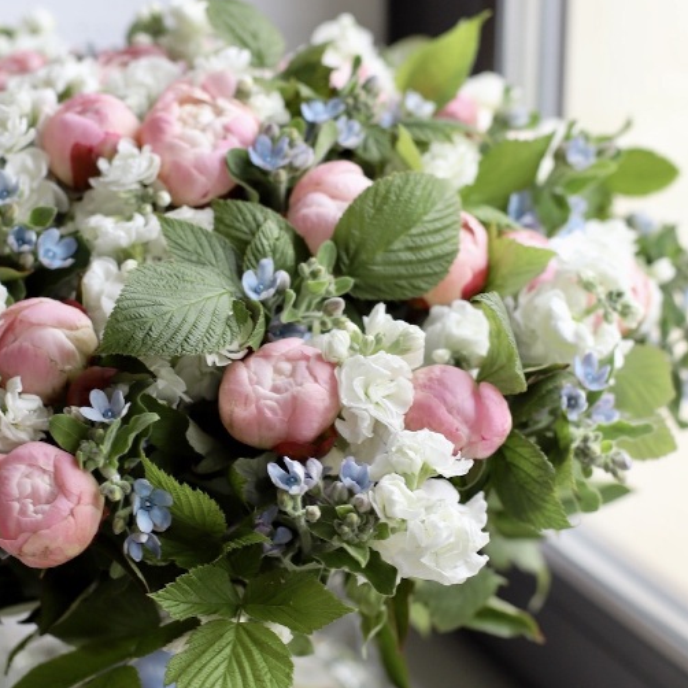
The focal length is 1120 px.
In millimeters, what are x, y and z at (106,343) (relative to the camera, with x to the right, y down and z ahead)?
(-90, 0, 421)

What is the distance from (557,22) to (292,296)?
53 cm

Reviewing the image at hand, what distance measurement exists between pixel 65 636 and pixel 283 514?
0.13m

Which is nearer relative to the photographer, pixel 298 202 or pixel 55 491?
pixel 55 491

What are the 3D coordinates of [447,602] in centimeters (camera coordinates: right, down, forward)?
(5, 13, 58)

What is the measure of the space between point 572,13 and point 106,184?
51 cm

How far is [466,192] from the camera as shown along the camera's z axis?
1.82 feet

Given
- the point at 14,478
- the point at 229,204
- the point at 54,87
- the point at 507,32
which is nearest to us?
the point at 14,478

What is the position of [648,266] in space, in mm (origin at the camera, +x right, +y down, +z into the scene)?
(174, -44, 643)

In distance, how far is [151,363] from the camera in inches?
17.5

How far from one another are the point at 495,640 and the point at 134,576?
1.47ft

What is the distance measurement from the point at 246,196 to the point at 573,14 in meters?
0.46

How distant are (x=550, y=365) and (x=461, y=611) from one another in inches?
6.5

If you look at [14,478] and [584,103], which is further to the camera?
[584,103]

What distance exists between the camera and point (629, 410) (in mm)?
550

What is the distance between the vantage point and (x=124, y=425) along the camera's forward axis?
0.43 metres

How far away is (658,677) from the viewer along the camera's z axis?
689 mm

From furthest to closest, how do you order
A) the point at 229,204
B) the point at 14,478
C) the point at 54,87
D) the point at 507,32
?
the point at 507,32 > the point at 54,87 > the point at 229,204 > the point at 14,478

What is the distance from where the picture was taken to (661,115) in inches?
31.9

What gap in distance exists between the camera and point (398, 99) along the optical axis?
0.61 metres

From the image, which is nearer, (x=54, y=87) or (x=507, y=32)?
(x=54, y=87)

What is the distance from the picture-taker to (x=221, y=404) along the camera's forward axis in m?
0.43

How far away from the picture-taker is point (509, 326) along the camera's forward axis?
0.45 m
